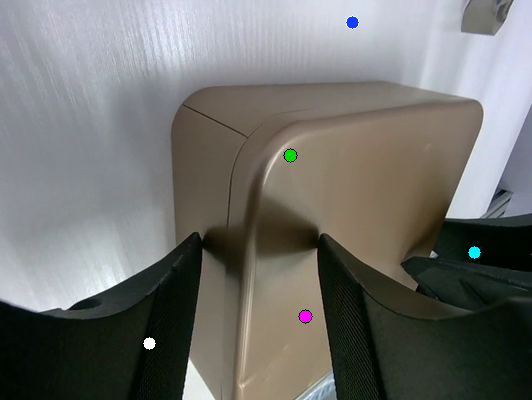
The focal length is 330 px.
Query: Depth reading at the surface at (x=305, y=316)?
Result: Approx. 0.165 meters
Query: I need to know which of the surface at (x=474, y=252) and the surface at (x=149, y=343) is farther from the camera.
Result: The surface at (x=474, y=252)
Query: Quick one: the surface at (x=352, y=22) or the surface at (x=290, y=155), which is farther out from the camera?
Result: The surface at (x=352, y=22)
